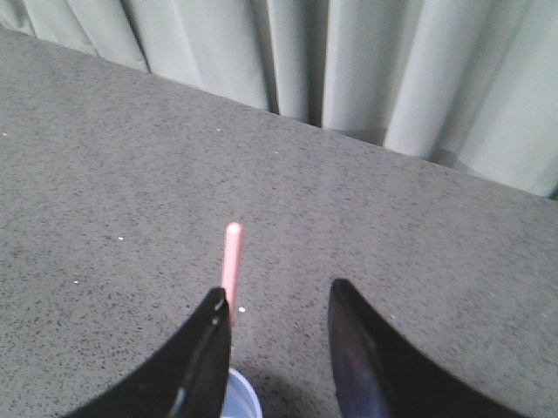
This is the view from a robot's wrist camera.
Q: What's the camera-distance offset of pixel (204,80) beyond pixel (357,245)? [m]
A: 0.144 metres
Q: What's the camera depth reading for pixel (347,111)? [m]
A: 0.532 metres
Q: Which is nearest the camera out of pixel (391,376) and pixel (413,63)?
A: pixel (391,376)
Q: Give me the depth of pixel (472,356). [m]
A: 0.368 metres
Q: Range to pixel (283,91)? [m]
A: 0.537 metres
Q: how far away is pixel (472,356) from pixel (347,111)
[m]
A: 0.303 metres
